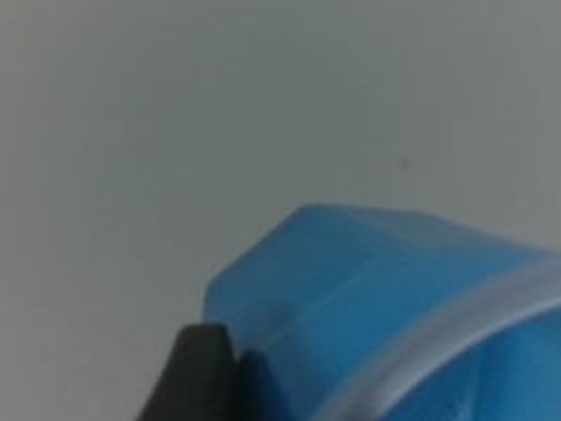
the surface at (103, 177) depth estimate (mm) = 304
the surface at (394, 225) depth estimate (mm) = 311
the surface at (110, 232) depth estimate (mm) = 306
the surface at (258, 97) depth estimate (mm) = 308
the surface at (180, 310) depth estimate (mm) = 311
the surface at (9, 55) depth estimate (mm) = 297
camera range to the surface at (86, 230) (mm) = 305
